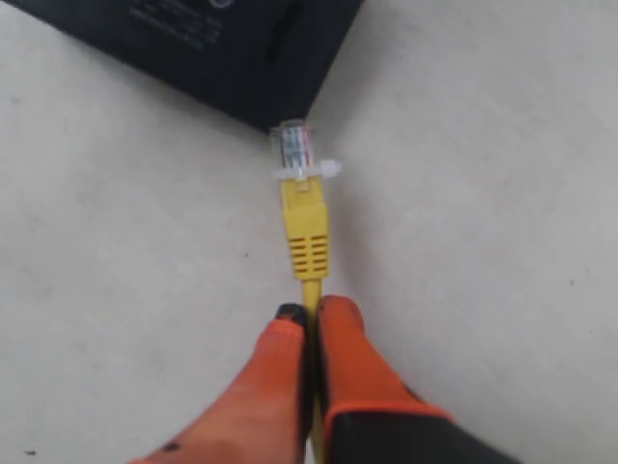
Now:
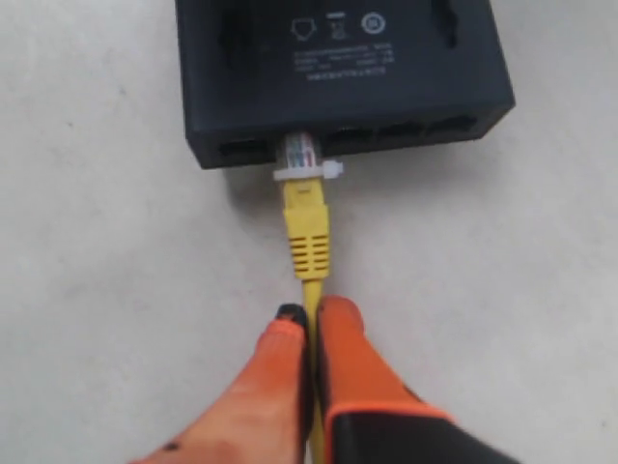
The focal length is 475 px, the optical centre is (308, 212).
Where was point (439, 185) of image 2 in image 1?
[351, 115]
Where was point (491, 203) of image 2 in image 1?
[408, 118]
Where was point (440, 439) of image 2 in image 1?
on the gripper
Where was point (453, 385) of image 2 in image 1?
[410, 300]
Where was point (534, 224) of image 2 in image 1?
[456, 127]
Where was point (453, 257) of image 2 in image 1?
[382, 183]
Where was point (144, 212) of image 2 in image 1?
[75, 223]
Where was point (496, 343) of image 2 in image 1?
[443, 252]
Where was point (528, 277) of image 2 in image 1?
[462, 182]
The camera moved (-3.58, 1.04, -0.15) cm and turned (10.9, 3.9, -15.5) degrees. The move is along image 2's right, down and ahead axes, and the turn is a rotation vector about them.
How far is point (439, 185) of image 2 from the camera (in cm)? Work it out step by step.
Match in image 1: (351, 115)
Lens distortion: small
With the camera's turn undone = (351, 115) rotated by (-10.9, -3.9, 15.5) degrees = (330, 216)
Parallax in x = 330 − 439 = -109 px
Pixels from centre = 330 − 308 = 22 px
Depth = (focal length × move right − pixels from centre × move ahead) ÷ parallax = (475 × (-3.58) − 22 × (-0.15)) ÷ (-109) = (-1700.5 − (-3.3)) ÷ (-109) = -1697.2 ÷ (-109) = 15.6 cm
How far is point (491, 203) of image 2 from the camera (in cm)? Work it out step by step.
Match in image 1: (408, 118)
Lens distortion: small
With the camera's turn undone = (408, 118) rotated by (-10.9, -3.9, 15.5) degrees = (383, 234)
Parallax in x = 383 − 491 = -108 px
Pixels from centre = 383 − 308 = 75 px
Depth = (focal length × move right − pixels from centre × move ahead) ÷ parallax = (475 × (-3.58) − 75 × (-0.15)) ÷ (-108) = (-1700.5 − (-11.25)) ÷ (-108) = -1689.25 ÷ (-108) = 15.6 cm
